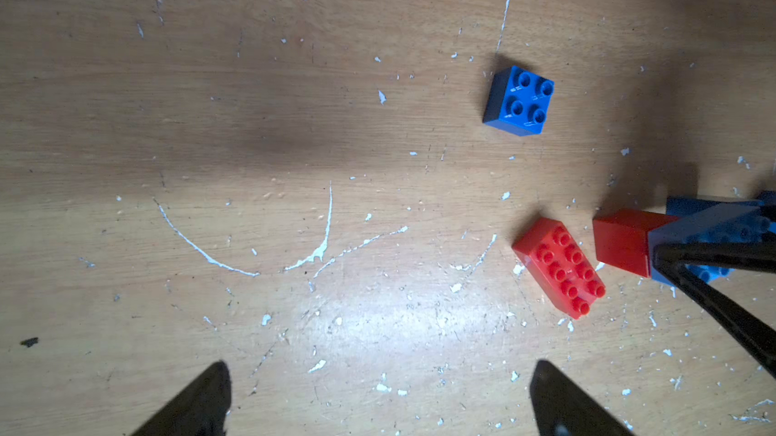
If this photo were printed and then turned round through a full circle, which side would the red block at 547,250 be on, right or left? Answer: right
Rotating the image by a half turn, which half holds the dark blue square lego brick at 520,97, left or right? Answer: left
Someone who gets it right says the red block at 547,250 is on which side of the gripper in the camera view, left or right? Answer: right
